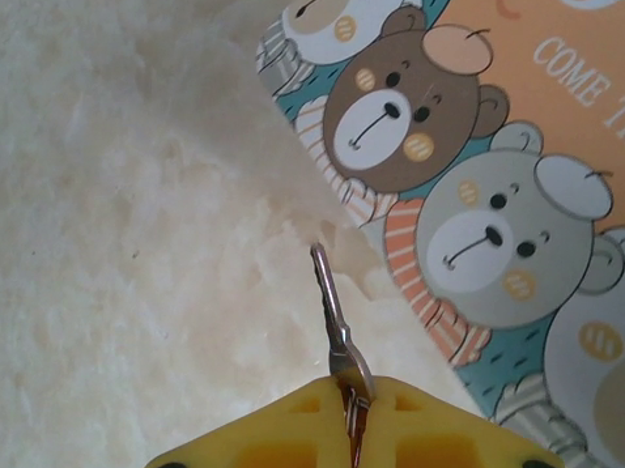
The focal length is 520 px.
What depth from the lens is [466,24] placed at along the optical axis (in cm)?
13.7

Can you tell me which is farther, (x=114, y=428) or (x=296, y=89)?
(x=114, y=428)

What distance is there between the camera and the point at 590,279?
0.110m

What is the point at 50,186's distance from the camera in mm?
401

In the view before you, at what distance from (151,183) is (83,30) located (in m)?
0.176

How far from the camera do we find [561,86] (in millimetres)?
120

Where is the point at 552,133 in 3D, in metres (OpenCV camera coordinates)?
(0.058, -0.024, 0.120)

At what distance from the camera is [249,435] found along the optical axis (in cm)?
7.2

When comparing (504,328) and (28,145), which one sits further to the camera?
(28,145)

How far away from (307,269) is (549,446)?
14.9 cm

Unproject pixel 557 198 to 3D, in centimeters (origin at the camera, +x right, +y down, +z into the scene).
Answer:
(5.8, -0.8, 11.7)

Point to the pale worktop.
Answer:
[124, 222]

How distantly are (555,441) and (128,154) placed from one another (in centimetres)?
31.0

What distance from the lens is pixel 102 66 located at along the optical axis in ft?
1.267

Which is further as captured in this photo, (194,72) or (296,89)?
(194,72)

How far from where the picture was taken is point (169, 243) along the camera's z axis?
0.309m

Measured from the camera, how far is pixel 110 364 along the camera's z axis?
323 mm

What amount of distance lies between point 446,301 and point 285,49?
0.337ft

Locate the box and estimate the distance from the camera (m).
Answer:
(581,90), 0.117 m
